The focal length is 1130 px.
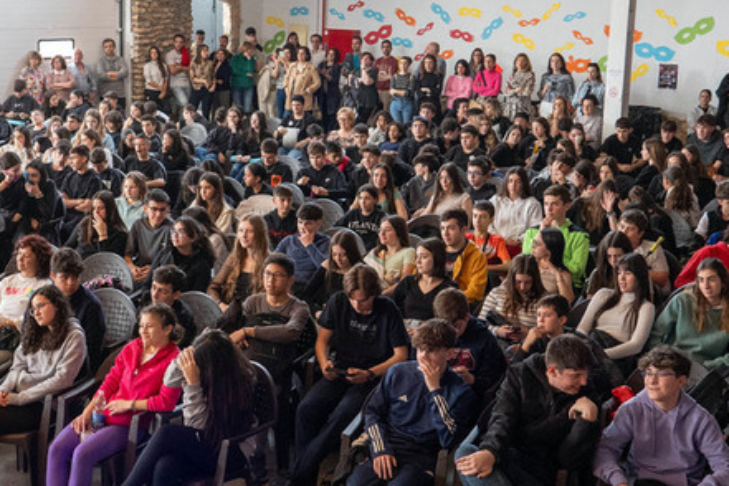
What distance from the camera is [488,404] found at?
16.3 feet

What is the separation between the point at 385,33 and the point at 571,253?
32.5 ft

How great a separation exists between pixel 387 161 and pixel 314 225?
6.43ft

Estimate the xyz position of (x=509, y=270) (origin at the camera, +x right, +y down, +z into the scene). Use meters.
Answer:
(0.73, 0.14, 5.85)

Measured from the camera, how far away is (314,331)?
18.3 ft

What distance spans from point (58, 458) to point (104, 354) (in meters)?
1.00

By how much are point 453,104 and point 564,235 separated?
26.2 feet

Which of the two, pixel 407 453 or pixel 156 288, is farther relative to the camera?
pixel 156 288

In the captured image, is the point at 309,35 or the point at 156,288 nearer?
the point at 156,288

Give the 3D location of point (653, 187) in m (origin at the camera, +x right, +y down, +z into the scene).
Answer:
(2.16, -0.42, 8.72)

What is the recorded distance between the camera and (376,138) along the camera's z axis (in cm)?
1145

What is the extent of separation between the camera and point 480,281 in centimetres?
643

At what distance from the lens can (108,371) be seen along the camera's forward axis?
5365mm

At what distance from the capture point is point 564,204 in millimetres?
6990

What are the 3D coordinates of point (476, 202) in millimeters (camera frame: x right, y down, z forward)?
(718, -264, 7406)

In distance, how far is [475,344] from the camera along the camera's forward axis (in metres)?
5.03

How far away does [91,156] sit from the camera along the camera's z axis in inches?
344

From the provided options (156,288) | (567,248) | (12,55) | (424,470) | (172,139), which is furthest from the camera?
(12,55)

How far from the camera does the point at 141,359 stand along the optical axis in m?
4.97

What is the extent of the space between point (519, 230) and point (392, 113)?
7.21 m

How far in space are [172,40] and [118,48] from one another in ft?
2.66

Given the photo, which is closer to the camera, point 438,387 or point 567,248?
point 438,387

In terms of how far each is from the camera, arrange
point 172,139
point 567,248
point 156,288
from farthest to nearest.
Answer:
point 172,139 > point 567,248 > point 156,288
